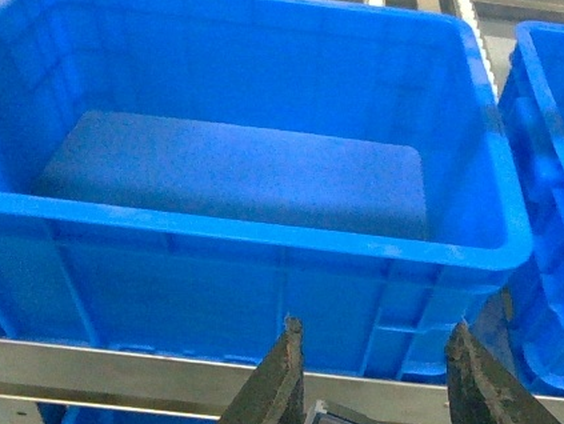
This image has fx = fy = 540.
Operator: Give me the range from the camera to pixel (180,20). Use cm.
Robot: 54.5 cm.
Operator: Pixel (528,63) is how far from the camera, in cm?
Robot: 45.5 cm.
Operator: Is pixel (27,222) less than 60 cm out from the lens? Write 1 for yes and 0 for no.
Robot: 1
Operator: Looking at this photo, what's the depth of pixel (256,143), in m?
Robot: 0.604 m.
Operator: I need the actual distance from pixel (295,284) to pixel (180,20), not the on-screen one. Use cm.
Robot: 33.6 cm.
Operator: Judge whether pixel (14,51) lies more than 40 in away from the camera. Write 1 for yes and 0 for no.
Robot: 0
